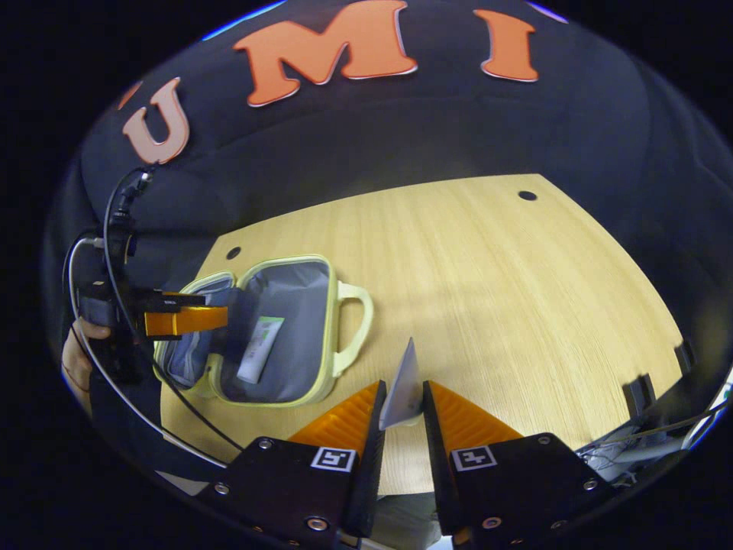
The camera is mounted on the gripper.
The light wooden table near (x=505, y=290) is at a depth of 37.3 centimetres.
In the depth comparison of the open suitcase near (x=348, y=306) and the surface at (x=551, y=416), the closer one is the surface at (x=551, y=416).
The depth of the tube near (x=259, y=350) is 36.4 centimetres.
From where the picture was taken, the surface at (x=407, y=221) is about 56.1 centimetres away.
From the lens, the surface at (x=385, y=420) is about 9.1 centimetres away.
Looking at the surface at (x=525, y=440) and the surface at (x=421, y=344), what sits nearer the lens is the surface at (x=525, y=440).
